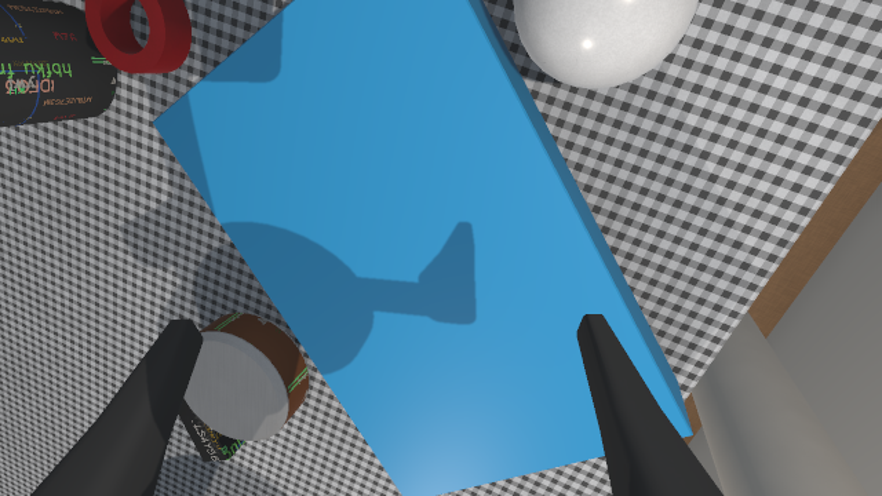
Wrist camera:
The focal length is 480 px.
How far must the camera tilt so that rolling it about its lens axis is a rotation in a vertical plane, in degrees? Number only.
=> 64
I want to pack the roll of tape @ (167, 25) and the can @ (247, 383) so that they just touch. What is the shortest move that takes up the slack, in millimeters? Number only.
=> 155
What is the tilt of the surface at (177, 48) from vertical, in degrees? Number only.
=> 0
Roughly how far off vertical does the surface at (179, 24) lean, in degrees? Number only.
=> 0
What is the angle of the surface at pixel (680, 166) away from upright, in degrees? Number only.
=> 90
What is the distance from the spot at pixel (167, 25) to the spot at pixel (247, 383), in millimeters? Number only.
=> 211
